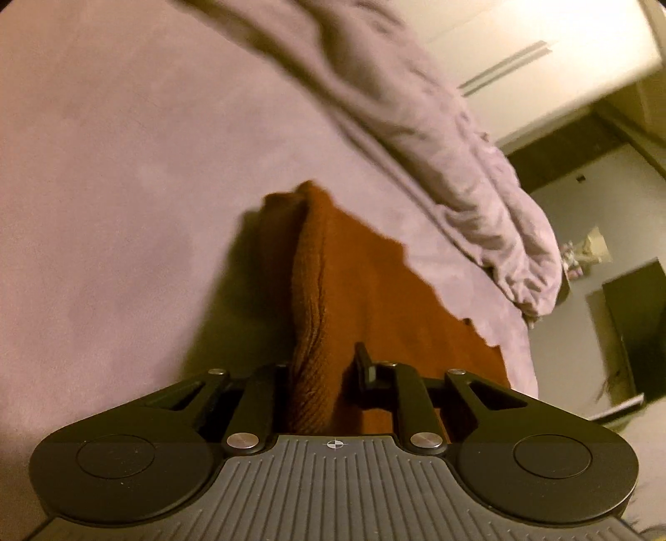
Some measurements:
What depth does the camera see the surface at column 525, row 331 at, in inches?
approx. 30.3in

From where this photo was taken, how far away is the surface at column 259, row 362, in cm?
approx. 17.8cm

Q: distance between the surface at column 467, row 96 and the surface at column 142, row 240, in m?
approx. 2.186m

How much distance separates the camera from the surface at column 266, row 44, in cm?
approx. 32.0cm

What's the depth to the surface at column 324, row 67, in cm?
approx. 35.8cm

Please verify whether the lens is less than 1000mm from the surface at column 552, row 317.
no

